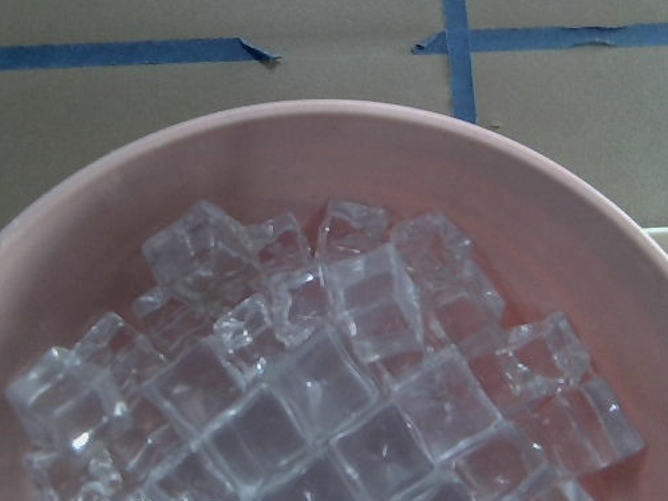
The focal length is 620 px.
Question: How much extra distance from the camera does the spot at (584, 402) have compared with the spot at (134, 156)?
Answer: That's about 4.1cm.

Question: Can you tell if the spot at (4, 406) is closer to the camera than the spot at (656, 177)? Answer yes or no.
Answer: Yes.

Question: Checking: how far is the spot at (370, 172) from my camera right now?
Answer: Looks like 16.9cm.

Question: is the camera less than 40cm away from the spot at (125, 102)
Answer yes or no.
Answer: Yes.

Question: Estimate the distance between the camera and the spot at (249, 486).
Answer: I'd say 16.5cm.

